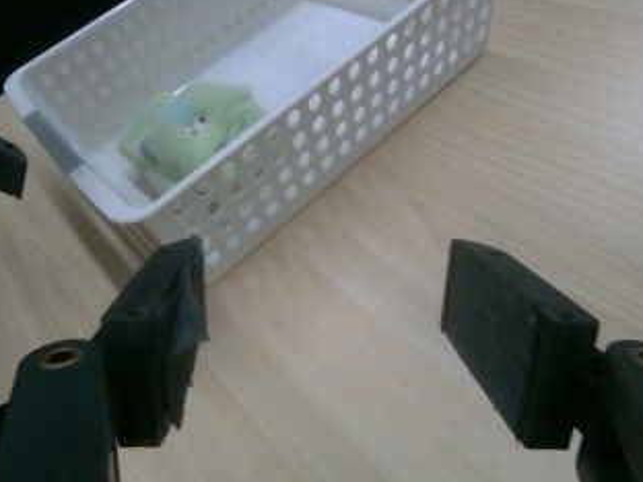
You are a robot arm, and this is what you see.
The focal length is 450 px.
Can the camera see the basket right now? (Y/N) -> Y
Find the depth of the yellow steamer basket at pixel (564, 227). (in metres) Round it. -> can't see any yellow steamer basket
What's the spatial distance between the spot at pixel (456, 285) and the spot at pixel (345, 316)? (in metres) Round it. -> roughly 0.14 meters
